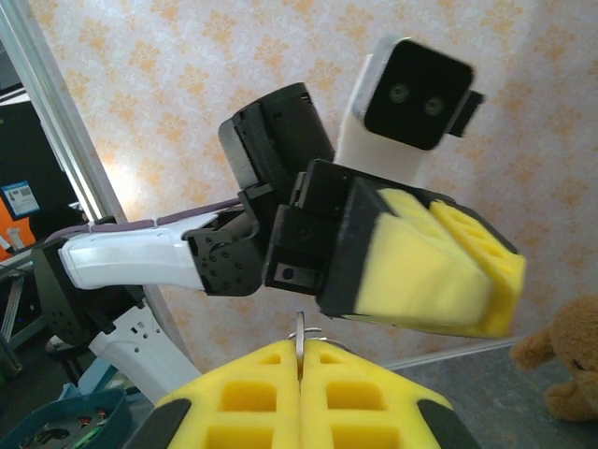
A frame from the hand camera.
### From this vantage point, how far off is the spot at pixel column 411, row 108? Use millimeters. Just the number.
162

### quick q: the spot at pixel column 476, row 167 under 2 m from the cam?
yes

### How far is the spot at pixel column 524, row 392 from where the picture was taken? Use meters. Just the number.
0.538

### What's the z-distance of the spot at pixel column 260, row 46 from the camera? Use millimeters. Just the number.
604

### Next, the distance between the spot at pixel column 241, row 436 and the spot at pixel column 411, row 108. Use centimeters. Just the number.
14.6

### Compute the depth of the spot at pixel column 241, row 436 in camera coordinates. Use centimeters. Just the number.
6.0

